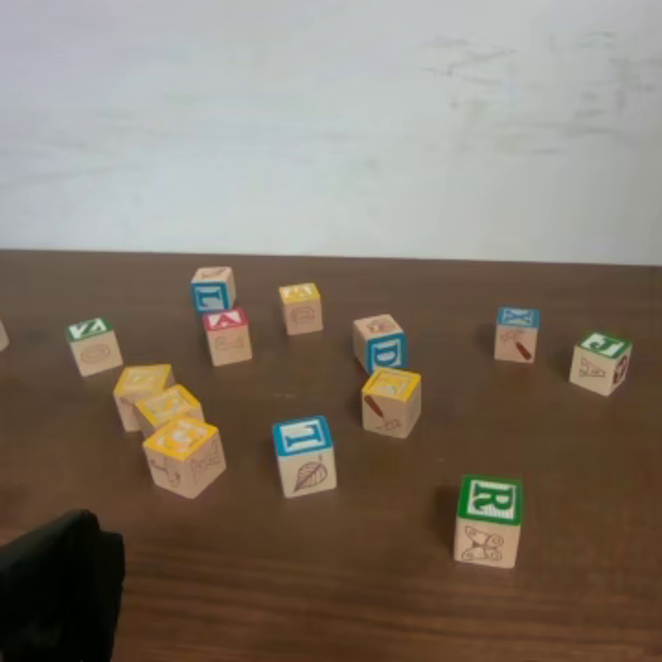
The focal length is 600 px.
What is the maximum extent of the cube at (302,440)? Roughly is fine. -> 0.04 meters
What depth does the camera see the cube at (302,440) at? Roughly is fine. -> 0.33 meters
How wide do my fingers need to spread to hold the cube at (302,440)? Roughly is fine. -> 0.03 meters
